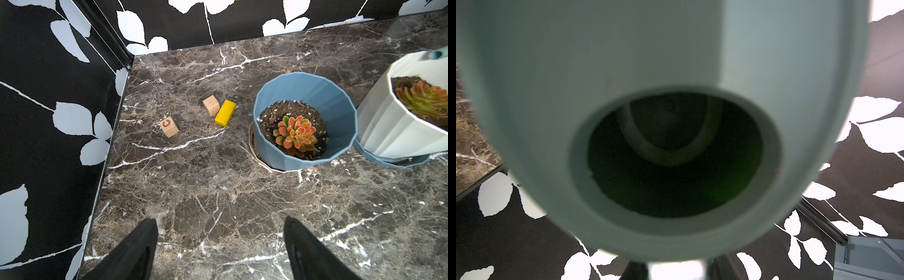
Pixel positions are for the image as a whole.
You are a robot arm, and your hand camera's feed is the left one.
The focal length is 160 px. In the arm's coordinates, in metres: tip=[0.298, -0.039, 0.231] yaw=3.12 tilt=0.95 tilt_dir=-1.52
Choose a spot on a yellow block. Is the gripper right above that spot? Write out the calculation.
Yellow block: at (225, 116)
Going straight down, the gripper lands at: (232, 222)
Offset right in the image ≈ -0.007 m
Offset up in the image ≈ 0.205 m
Image right, in the arm's axes = (cos(yaw), sin(yaw)) = (cos(3.12), sin(3.12)) = (-1.000, 0.022)
Image up, in the arm's axes = (-sin(yaw), cos(yaw)) = (-0.022, -1.000)
Move = offset right × image right + offset up × image up = -0.007 × (-1.000, 0.022) + 0.205 × (-0.022, -1.000) = (0.002, -0.205) m
New position = tip + move = (0.298, -0.039) + (0.002, -0.205) = (0.300, -0.244) m
Distance to move = √(0.002² + (-0.205)²) = 0.205 m
Lined up (within 0.02 m)? 0.205 ≥ 0.02, so no
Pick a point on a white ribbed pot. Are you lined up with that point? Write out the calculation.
White ribbed pot: at (387, 131)
Going straight down, the gripper lands at: (232, 222)
Offset right in the image ≈ 0.244 m
Offset up in the image ≈ 0.115 m
Image right, in the arm's axes = (cos(yaw), sin(yaw)) = (cos(3.12), sin(3.12)) = (-1.000, 0.022)
Image up, in the arm's axes = (-sin(yaw), cos(yaw)) = (-0.022, -1.000)
Move = offset right × image right + offset up × image up = 0.244 × (-1.000, 0.022) + 0.115 × (-0.022, -1.000) = (-0.247, -0.110) m
New position = tip + move = (0.298, -0.039) + (-0.247, -0.110) = (0.051, -0.149) m
Distance to move = √((-0.247)² + (-0.110)²) = 0.270 m
Lined up (within 0.02 m)? 0.270 ≥ 0.02, so no
